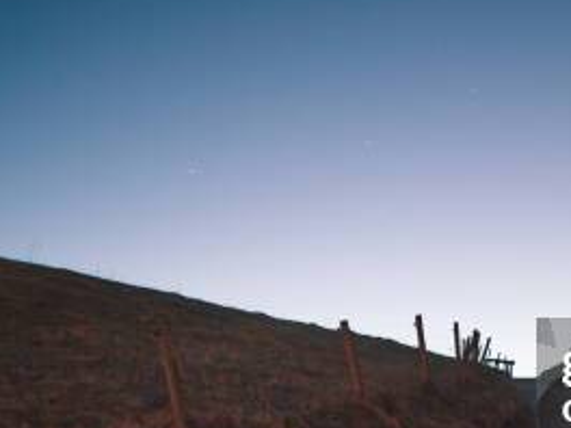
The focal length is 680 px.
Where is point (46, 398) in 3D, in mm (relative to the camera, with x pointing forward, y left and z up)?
(16255, 5110, -4122)

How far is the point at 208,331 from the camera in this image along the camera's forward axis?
32121 mm

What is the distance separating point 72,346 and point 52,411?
9008mm

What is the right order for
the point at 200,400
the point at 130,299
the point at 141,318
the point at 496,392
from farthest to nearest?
the point at 130,299 → the point at 141,318 → the point at 496,392 → the point at 200,400

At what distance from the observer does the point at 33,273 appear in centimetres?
4256

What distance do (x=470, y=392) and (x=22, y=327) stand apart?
1600cm

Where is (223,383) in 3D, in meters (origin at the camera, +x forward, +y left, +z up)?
(19.25, 1.58, -4.69)

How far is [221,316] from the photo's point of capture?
1660 inches

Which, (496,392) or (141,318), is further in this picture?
(141,318)

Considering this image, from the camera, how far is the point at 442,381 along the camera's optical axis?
2355cm

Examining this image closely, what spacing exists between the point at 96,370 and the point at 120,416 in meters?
5.62

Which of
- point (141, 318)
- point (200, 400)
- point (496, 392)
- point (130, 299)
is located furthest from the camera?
point (130, 299)

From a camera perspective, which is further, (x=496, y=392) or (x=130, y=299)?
(x=130, y=299)

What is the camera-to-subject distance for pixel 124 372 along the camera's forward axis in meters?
20.2

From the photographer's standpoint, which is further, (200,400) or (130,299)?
(130,299)

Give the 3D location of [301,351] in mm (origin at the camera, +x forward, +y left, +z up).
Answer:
(30232, -830, -6078)

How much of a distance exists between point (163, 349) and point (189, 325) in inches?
830

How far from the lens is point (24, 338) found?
79.8ft

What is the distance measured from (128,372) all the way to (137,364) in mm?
1512

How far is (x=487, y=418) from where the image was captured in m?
20.1

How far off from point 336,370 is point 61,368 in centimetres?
912

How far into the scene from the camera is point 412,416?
17.5m

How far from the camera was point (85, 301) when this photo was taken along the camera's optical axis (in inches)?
1407
